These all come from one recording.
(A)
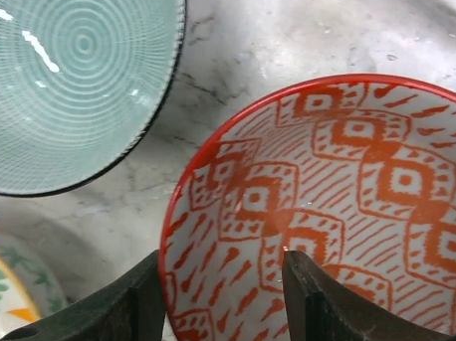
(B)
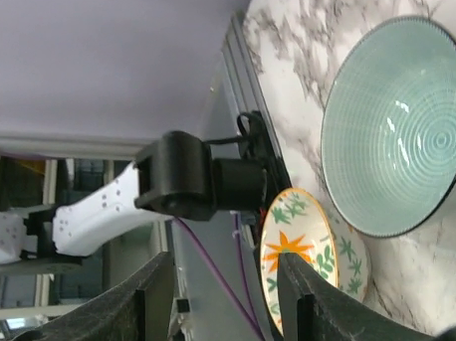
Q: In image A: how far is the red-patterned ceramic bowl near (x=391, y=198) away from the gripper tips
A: 6.5 centimeters
